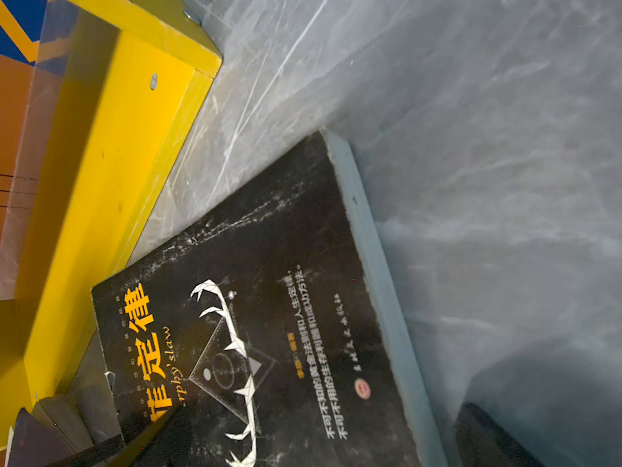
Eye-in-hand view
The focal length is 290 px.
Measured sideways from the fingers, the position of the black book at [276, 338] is 1.8 cm left.
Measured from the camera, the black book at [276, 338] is 12.3 cm away.
